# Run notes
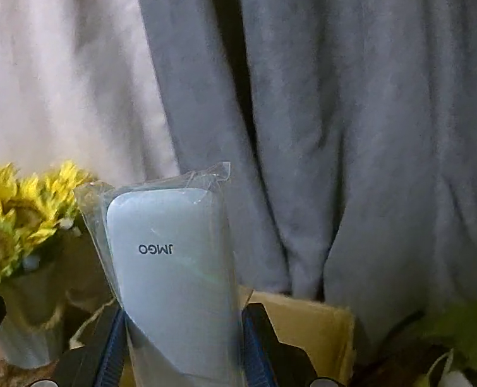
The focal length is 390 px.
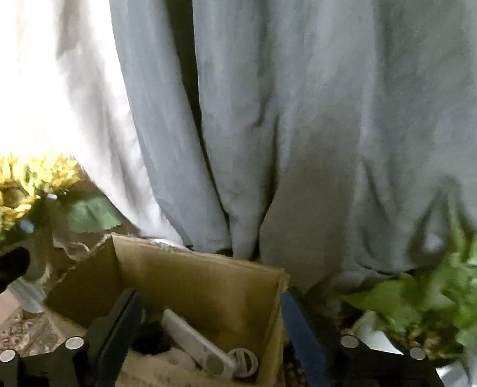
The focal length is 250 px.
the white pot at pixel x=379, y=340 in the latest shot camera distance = 18 cm
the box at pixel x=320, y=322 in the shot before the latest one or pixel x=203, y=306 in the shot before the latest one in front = Pixel x=203, y=306 in the shot before the latest one
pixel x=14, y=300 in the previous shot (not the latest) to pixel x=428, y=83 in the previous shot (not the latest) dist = 48 cm
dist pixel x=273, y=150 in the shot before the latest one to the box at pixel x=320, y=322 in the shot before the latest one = 18 cm
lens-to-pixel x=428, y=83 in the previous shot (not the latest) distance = 30 cm
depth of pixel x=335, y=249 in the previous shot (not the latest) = 40 cm
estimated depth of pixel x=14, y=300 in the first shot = 38 cm
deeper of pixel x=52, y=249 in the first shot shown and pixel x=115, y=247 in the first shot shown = Pixel x=52, y=249 in the first shot shown
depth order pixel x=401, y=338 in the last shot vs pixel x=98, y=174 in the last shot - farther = Pixel x=98, y=174 in the last shot
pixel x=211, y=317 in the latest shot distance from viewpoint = 32 cm
